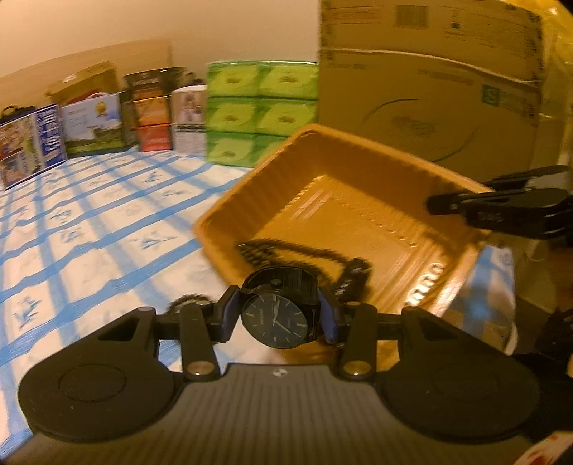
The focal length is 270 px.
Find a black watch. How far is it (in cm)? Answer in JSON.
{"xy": [279, 300], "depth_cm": 12.8}
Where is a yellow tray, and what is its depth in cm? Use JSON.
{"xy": [343, 192], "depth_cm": 33.4}
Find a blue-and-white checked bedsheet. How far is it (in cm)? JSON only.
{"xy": [98, 241], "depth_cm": 34.3}
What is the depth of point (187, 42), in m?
1.415
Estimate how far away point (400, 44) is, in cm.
31.5
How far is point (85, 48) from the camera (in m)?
1.046
